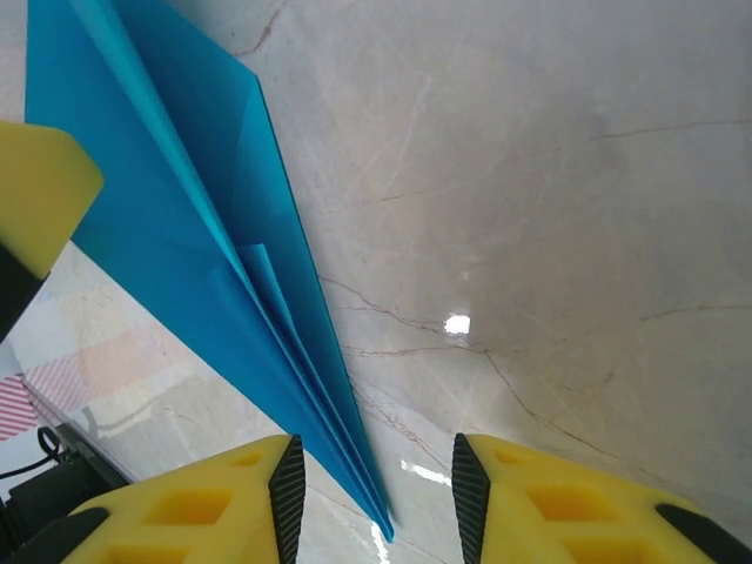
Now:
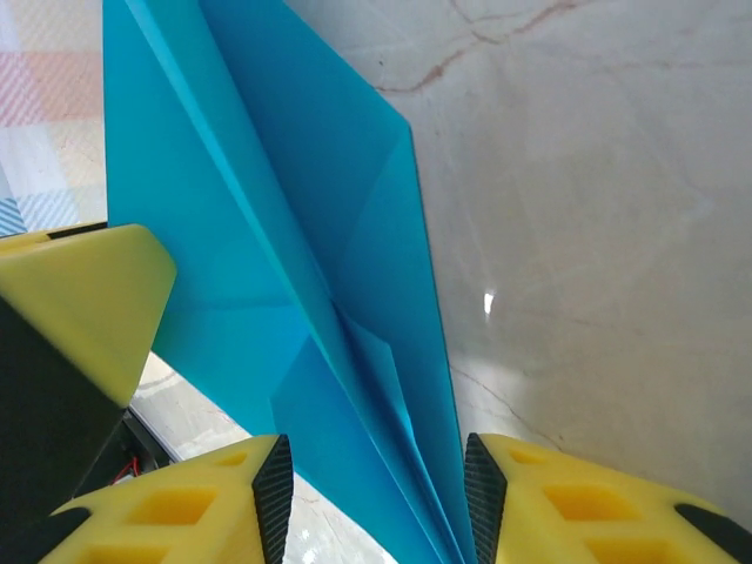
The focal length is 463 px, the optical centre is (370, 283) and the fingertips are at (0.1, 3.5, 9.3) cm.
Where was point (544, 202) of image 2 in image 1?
[345, 110]
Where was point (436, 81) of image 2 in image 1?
[268, 38]
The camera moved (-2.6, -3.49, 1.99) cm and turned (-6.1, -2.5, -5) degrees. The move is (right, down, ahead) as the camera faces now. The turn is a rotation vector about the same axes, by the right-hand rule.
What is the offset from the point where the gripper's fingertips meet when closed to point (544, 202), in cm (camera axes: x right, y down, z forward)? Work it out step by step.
In image 1: (345, 110)
Lens distortion: small
Corrected for the turn = (345, 110) rotated by (6.1, 2.5, 5) degrees = (383, 51)
Parallax in x = 383 - 544 = -161 px
Pixels from centre = 383 - 370 = 13 px
Depth = (focal length * move right - pixels from centre * move ahead) / parallax = (463 * (-2.6) - 13 * 1.99) / (-161) = (-1203.8 - 25.87) / (-161) = -1229.67 / (-161) = 7.6 cm
Right of the camera = (x - centre x) * depth / focal length = (544 - 370) * 7.6 / 463 = 2.9 cm
Down from the camera = (y - centre y) * depth / focal length = (202 - 283) * 7.6 / 463 = -1.3 cm
From the fingertips = (right, down, depth) - fingertips = (2.9, -1.3, 7.6) - (0.1, 3.5, 9.3) = (2.8, -4.8, -1.7) cm
Is that point where the fingertips would close? no
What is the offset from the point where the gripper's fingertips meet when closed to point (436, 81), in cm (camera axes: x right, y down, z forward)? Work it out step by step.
In image 1: (268, 38)
Lens distortion: small
Corrected for the turn = (268, 38) rotated by (6.1, 2.5, 5) degrees = (308, -35)
Parallax in x = 308 - 436 = -128 px
Pixels from centre = 308 - 370 = -62 px
Depth = (focal length * move right - pixels from centre * move ahead) / parallax = (463 * (-2.6) - (-62) * 1.99) / (-128) = (-1203.8 - (-123.38)) / (-128) = -1080.42 / (-128) = 8.4 cm
Right of the camera = (x - centre x) * depth / focal length = (436 - 370) * 8.4 / 463 = 1.2 cm
Down from the camera = (y - centre y) * depth / focal length = (81 - 283) * 8.4 / 463 = -3.7 cm
From the fingertips = (right, down, depth) - fingertips = (1.2, -3.7, 8.4) - (0.1, 3.5, 9.3) = (1.1, -7.2, -0.9) cm
Is that point where the fingertips would close? no
